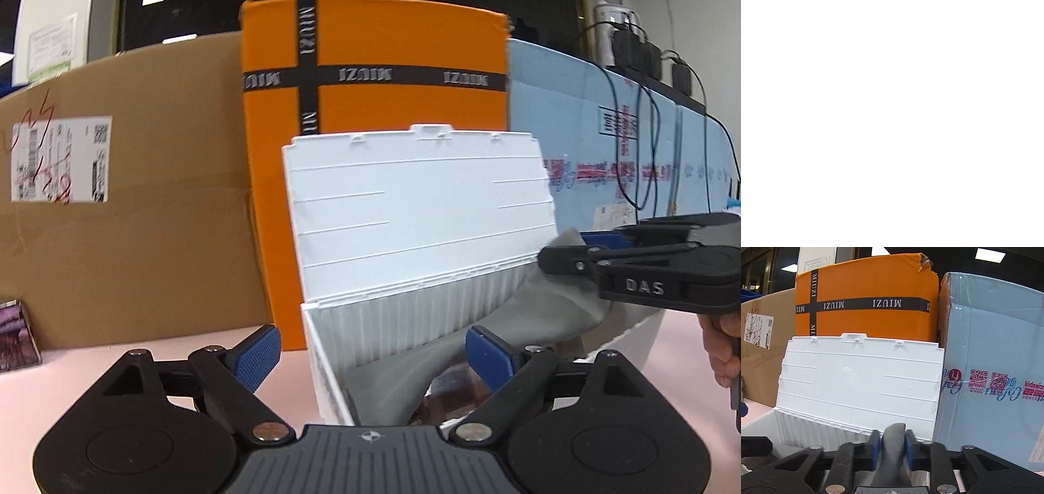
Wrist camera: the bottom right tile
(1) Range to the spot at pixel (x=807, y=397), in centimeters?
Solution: 21.6
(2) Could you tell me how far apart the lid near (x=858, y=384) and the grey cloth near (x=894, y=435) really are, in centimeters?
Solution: 9.1
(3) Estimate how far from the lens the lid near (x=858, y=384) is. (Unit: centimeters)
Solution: 20.4
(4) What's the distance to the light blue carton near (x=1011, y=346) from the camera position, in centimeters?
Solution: 21.0
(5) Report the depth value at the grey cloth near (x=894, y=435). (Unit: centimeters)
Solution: 12.6
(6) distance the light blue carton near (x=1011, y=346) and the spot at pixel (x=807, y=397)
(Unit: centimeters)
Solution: 26.6
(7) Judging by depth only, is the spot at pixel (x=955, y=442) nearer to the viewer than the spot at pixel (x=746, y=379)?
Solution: Yes.
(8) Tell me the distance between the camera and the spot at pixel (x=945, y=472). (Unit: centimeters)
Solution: 6.2
